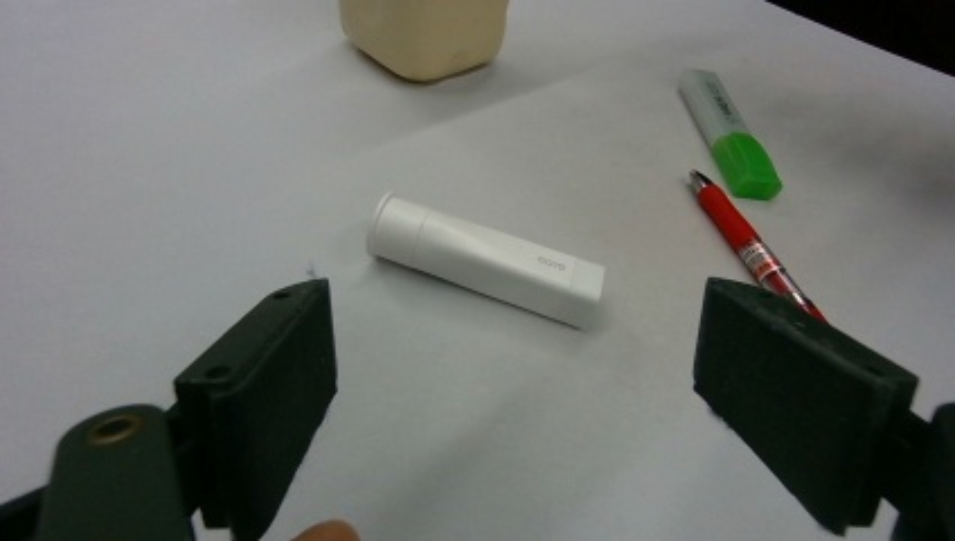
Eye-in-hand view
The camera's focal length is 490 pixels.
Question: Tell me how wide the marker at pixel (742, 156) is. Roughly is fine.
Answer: 2 cm.

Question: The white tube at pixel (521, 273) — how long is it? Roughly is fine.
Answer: 9 cm.

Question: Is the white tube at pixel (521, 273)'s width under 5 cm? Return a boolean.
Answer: True

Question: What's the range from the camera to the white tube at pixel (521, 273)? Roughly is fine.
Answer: 18 cm.

